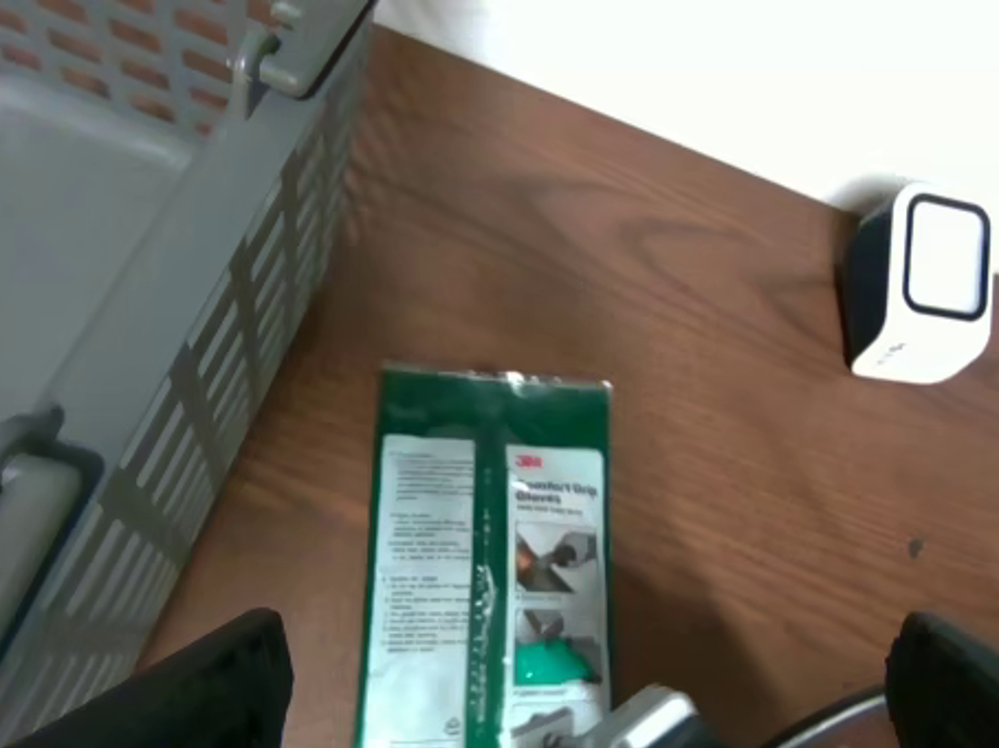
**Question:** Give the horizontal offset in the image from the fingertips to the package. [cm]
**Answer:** left 5.5 cm

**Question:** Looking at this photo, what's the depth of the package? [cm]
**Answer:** 39.8 cm

